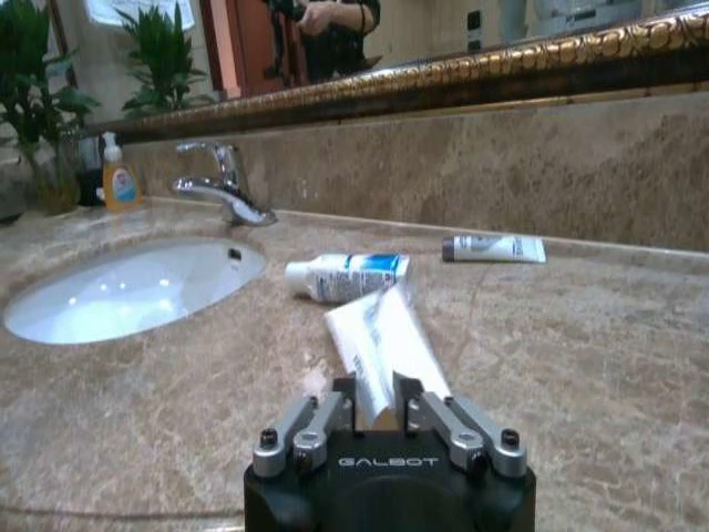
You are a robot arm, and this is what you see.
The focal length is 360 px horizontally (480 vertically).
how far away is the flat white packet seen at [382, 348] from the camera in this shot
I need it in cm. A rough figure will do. 24
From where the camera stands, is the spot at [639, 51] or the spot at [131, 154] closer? spot at [639, 51]
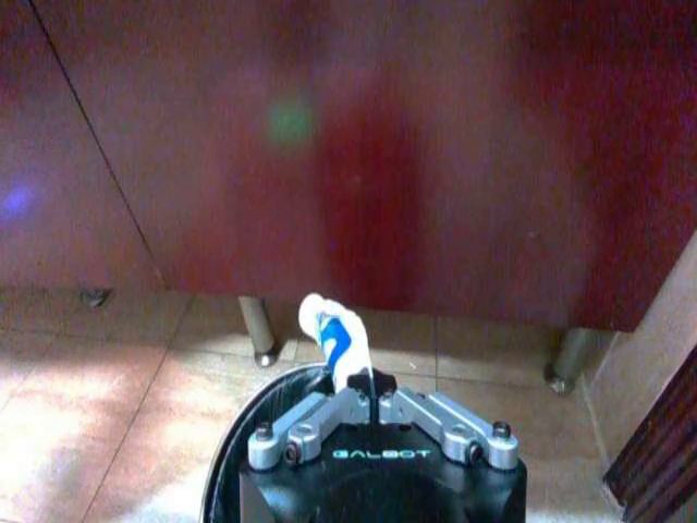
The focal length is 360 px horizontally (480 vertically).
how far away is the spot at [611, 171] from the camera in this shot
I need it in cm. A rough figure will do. 41
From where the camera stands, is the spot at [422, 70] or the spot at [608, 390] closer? spot at [422, 70]
